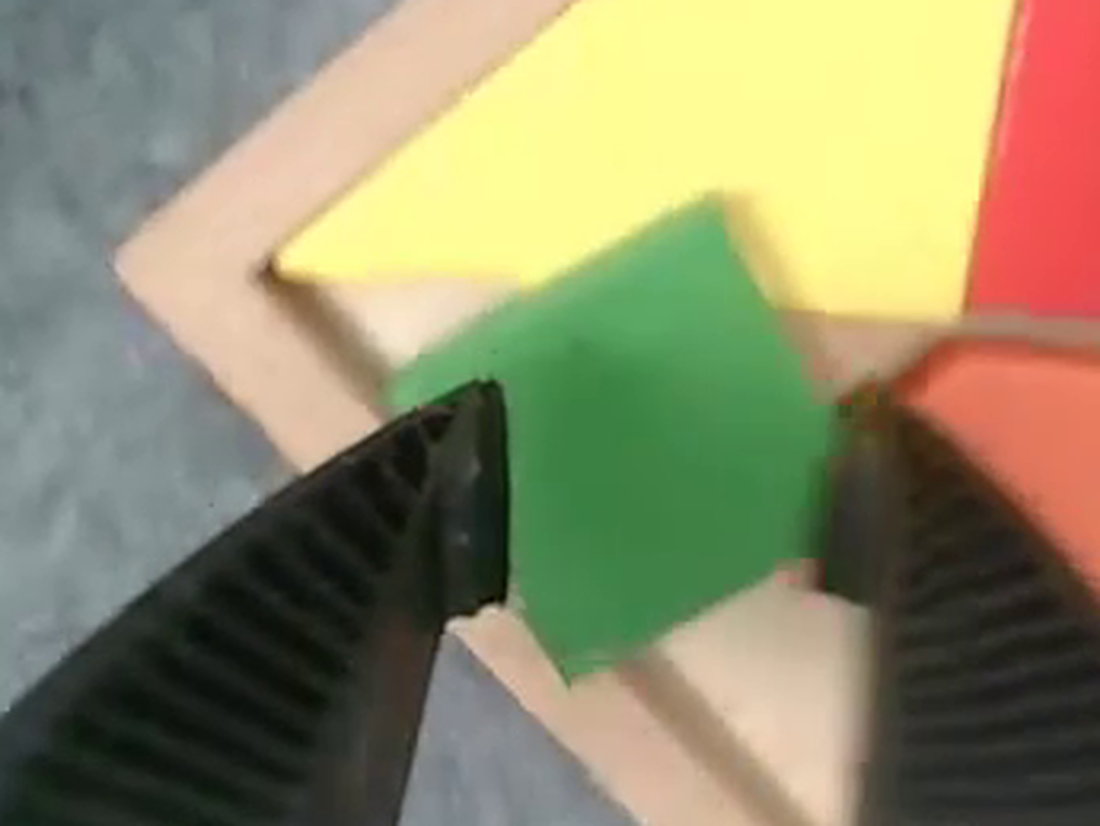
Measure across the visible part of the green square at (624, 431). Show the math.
Physical span ≈ 3.6 cm
Edge pixels: (543, 281), (717, 600)
Apparent span = sqrt((717 - 543)^2 + (600 - 281)^2) = 363 px
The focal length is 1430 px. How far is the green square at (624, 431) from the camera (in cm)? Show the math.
Depth = focal length * physical span / apparent span = 1430 * 3.6 / 363 = 14.2 cm
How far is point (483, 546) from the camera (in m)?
0.12
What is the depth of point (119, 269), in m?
0.14
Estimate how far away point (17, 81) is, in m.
0.14
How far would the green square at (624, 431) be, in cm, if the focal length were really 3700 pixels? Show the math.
Depth = focal length * physical span / apparent span = 3700 * 3.6 / 363 = 36.7 cm
